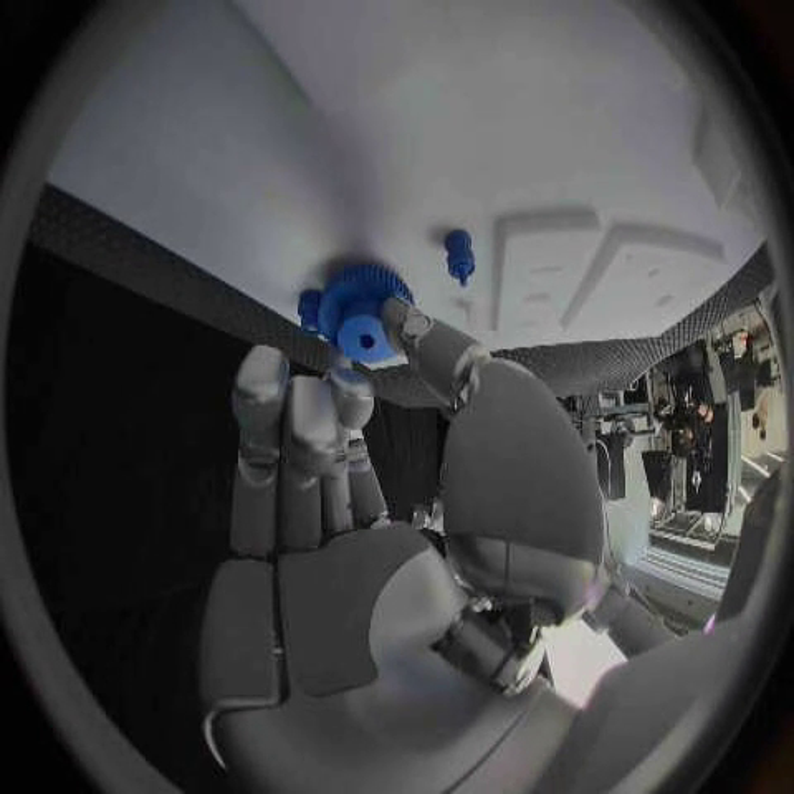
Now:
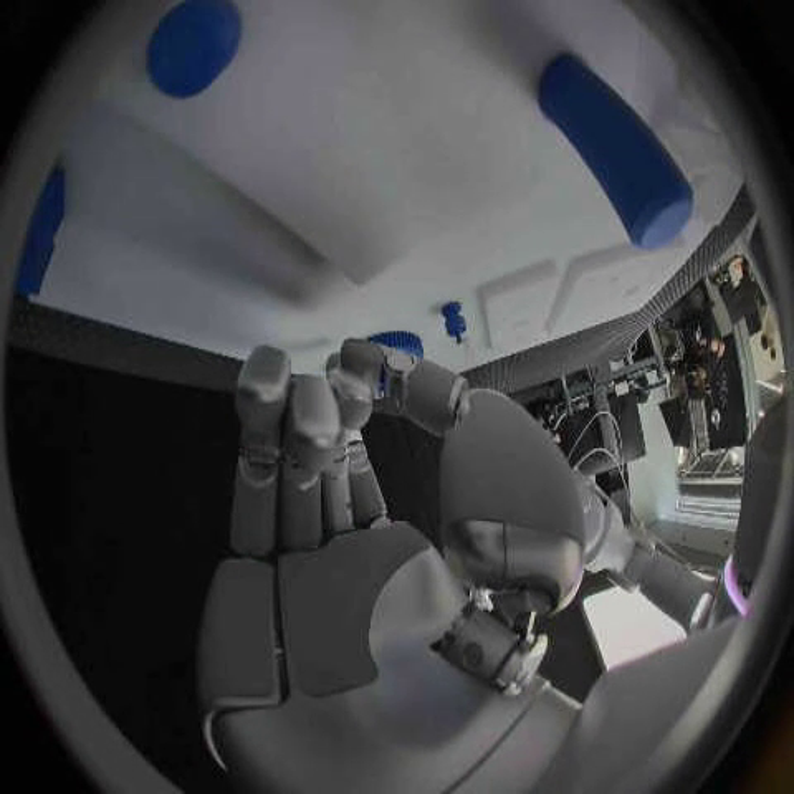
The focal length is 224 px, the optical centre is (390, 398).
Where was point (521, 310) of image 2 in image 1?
[544, 274]
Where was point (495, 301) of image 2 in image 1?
[516, 246]
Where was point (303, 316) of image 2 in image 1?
[260, 202]
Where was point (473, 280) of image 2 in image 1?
[494, 200]
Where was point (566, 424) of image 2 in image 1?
hidden
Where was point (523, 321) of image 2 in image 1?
[541, 296]
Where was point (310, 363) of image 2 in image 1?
[272, 287]
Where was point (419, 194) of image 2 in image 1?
out of view
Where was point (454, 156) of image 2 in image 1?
out of view
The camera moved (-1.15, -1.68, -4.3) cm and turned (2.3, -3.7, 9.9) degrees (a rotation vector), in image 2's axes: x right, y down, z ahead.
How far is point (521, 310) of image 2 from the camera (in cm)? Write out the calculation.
Same point in image 1: (544, 274)
Lens distortion: too large to triangulate
Depth by eye ≈ 14.6 cm
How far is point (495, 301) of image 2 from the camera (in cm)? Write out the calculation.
Same point in image 1: (516, 246)
Lens distortion: too large to triangulate
Depth by eye ≈ 13.0 cm
